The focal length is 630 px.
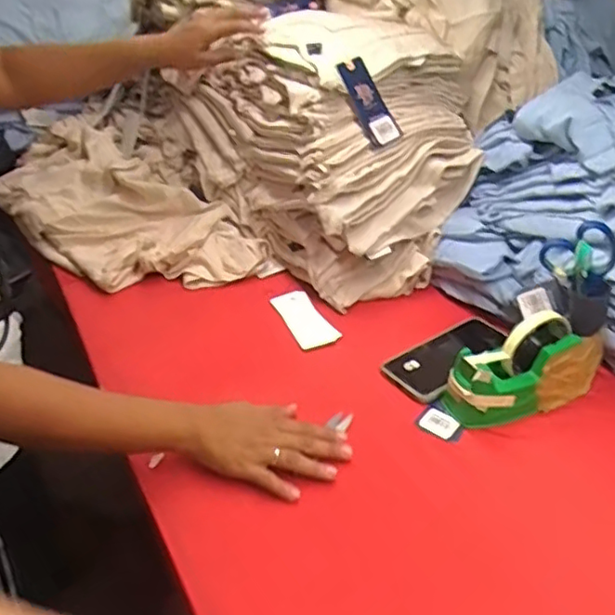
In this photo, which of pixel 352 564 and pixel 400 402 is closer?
pixel 352 564

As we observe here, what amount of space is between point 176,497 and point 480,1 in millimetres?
863

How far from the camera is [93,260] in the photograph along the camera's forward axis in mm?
938

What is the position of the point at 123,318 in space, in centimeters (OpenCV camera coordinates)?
(-25.6, 1.5, 87.2)

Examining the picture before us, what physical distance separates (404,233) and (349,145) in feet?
0.459

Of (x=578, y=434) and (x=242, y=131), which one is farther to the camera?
(x=242, y=131)

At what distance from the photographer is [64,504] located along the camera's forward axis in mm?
1476

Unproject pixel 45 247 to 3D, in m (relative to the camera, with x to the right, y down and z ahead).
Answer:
(-0.434, -0.099, 1.044)

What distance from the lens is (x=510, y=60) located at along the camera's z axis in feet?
3.233

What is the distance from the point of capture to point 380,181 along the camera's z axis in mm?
841

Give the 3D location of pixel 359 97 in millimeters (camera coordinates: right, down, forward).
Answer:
(69, -278, 831)

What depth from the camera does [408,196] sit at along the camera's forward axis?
0.857 metres

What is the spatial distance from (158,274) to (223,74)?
351 mm

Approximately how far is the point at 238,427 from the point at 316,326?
0.781 ft

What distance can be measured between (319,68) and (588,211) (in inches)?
15.19

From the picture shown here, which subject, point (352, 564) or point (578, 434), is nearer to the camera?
point (352, 564)

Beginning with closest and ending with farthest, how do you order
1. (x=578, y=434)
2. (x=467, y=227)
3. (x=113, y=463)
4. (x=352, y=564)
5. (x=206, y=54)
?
(x=352, y=564) → (x=578, y=434) → (x=467, y=227) → (x=206, y=54) → (x=113, y=463)

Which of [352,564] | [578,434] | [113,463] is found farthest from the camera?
[113,463]

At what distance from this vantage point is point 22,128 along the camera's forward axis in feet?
4.256

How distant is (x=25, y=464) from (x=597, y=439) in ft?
3.882

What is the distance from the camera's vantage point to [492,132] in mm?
889

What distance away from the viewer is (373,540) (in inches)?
22.87

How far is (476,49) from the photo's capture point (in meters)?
0.978
